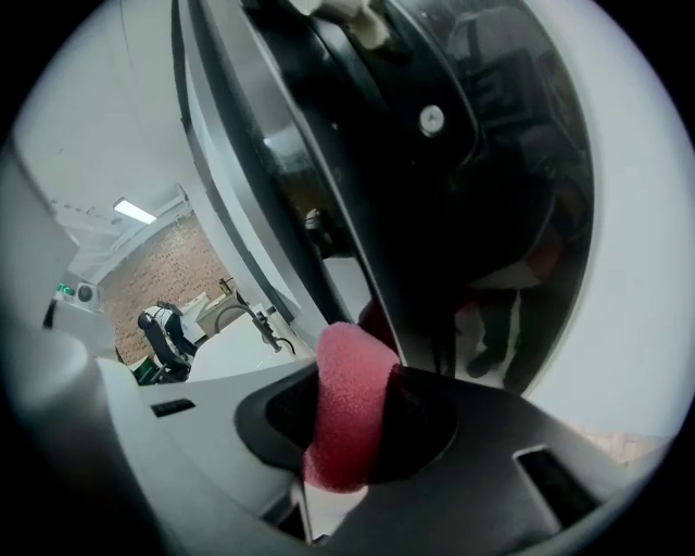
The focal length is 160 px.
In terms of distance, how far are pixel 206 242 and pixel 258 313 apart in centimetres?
291.7

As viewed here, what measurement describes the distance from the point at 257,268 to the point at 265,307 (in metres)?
1.171

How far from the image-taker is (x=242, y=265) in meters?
2.127

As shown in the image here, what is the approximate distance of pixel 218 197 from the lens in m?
1.181

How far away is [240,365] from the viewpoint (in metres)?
1.114

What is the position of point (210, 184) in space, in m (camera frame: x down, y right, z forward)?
(-0.805, -1.252, 1.117)

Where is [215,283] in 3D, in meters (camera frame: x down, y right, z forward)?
(0.228, -2.717, 2.825)

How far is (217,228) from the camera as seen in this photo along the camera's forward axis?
1.875m

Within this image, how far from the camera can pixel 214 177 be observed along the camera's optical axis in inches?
39.94

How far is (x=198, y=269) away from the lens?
8.524 ft

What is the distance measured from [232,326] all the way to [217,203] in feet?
3.649

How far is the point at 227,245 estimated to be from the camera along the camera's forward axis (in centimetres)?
197.9

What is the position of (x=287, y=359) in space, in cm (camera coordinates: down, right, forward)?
(37.8, -26.5, 64.1)

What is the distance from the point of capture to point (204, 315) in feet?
3.940

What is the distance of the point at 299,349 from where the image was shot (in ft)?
4.745
